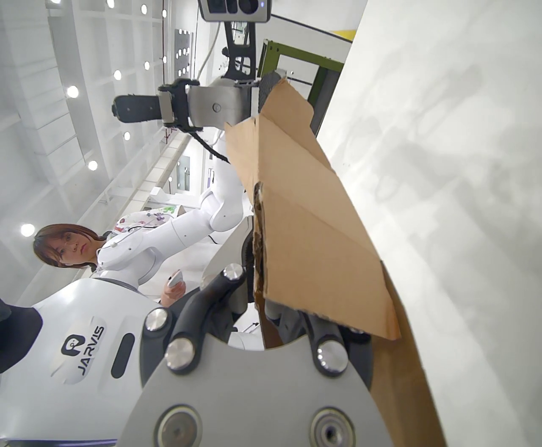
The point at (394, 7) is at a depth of 31.7 centimetres.
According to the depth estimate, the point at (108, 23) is 392.9 centimetres from the camera.
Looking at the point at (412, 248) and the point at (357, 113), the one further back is the point at (357, 113).
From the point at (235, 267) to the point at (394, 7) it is 51.4 centimetres.
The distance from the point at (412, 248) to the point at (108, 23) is 665.5 centimetres.
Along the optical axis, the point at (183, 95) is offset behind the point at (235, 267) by 10.3 centimetres.
